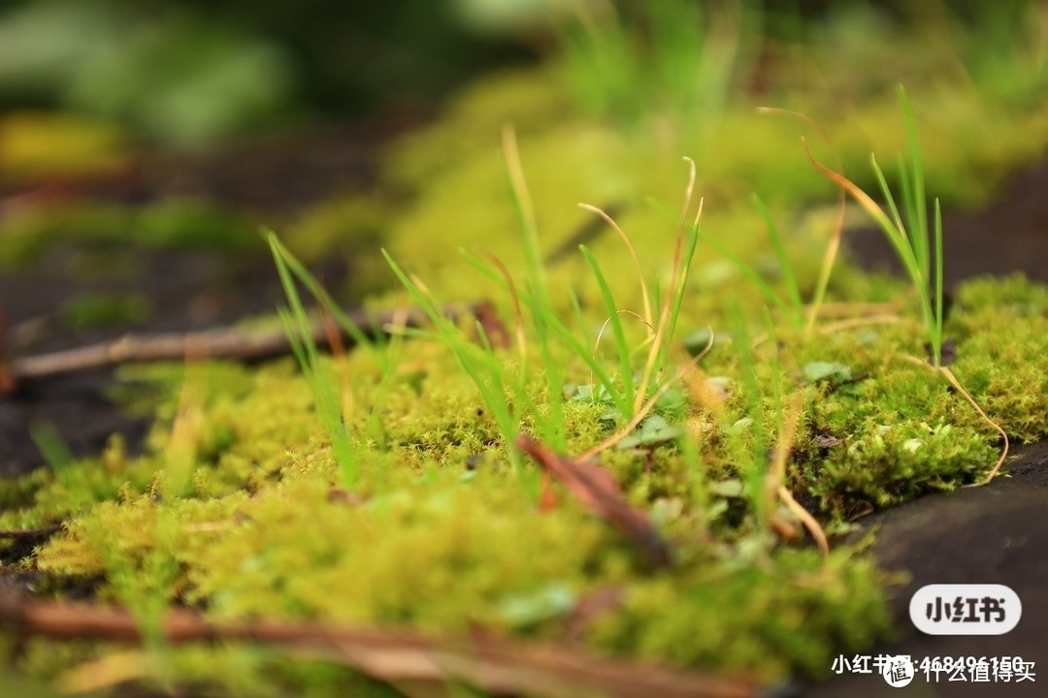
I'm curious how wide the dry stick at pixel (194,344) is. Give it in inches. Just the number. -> 0.2
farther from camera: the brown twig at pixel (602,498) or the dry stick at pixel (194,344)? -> dry stick
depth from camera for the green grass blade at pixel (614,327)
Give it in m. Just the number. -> 0.219
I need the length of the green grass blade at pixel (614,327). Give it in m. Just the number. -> 0.028
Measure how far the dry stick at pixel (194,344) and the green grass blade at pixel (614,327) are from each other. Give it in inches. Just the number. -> 4.9
